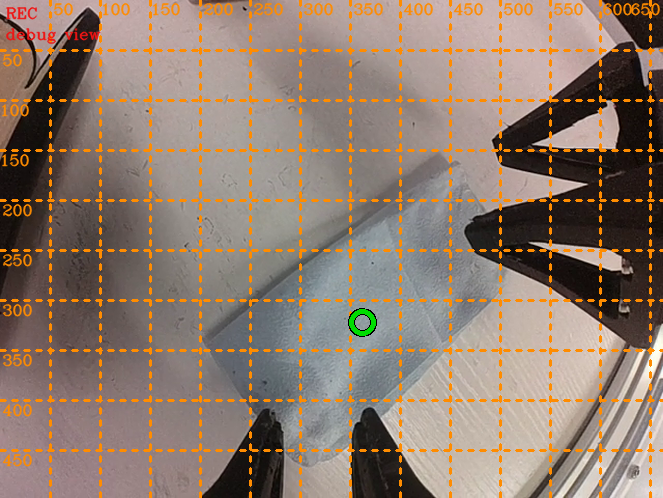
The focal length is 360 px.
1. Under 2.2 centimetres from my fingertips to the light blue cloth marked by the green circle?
nope
